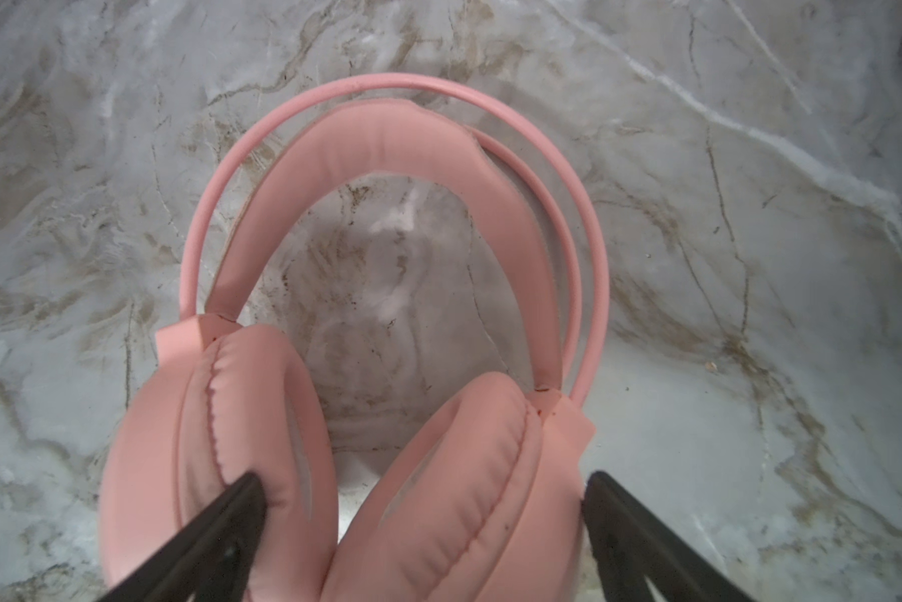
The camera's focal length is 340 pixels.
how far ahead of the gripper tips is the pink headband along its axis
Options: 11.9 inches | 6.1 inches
6.1 inches
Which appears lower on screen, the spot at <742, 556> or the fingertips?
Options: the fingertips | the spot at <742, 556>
the spot at <742, 556>
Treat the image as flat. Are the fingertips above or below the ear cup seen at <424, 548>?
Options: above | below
above
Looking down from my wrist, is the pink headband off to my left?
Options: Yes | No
Yes
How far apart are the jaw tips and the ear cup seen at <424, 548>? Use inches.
0.6 inches.
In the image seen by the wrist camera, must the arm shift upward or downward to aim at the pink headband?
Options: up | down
up
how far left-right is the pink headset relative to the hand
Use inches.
0.4 inches to the right.
